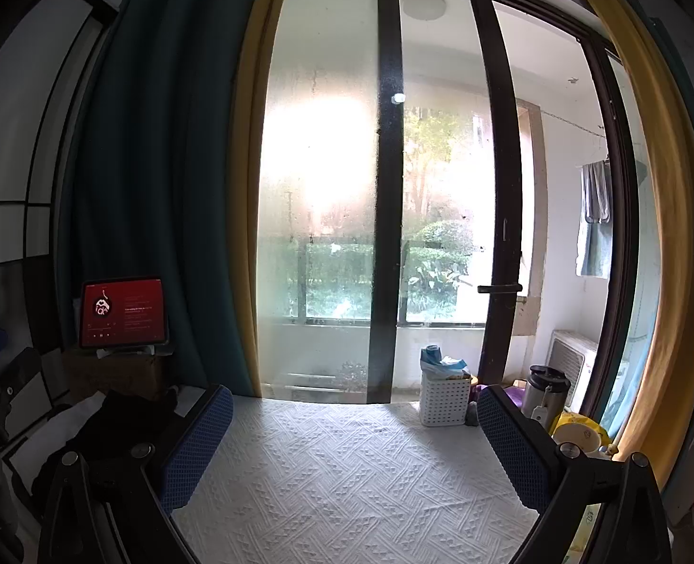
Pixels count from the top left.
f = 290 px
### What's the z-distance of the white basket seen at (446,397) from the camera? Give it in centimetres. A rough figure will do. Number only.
54

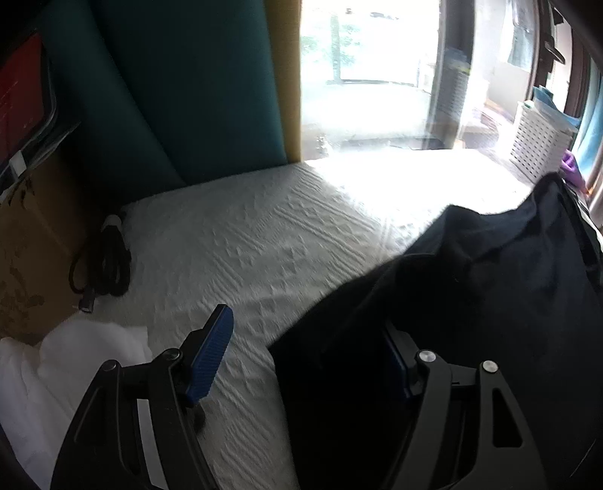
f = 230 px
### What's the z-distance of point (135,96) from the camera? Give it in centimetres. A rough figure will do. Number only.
13

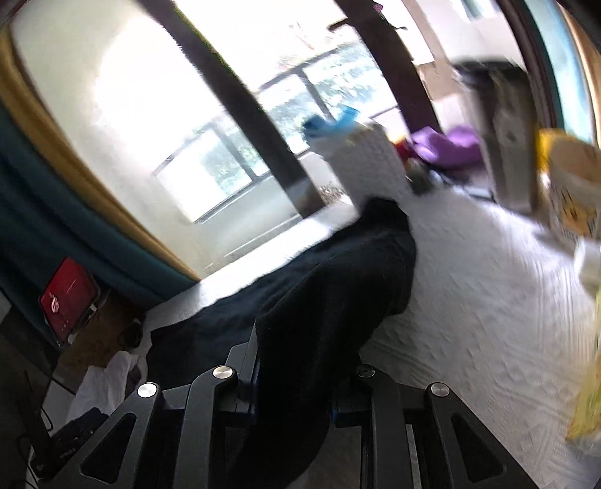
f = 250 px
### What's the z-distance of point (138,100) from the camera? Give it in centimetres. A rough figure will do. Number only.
38

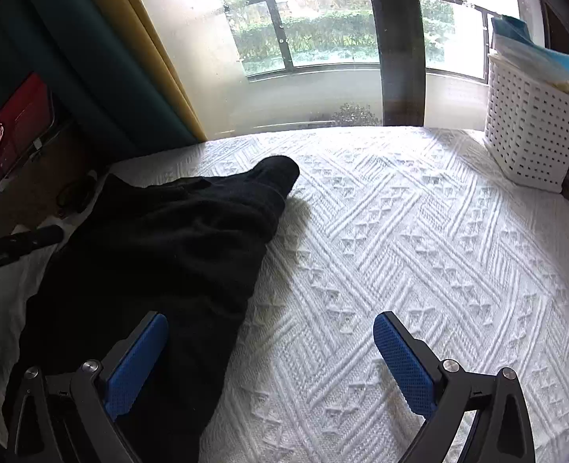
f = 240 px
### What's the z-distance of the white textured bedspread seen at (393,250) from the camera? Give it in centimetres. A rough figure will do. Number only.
15

